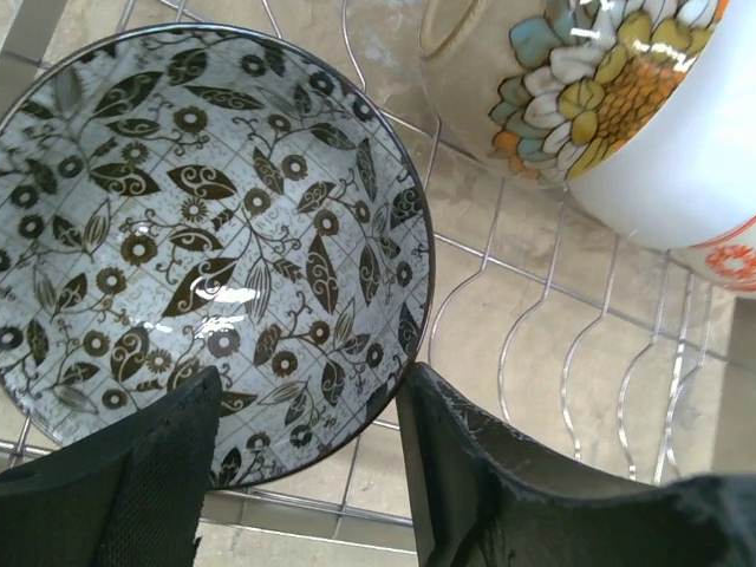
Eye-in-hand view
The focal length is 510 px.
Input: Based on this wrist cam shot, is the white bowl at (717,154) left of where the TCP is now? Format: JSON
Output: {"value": false}
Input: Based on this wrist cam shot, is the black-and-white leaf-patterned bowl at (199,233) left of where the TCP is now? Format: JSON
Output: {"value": true}
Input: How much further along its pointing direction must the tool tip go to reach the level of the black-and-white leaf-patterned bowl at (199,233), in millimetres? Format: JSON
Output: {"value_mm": 41}
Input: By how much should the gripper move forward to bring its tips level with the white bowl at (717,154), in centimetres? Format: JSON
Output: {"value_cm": 7.6}
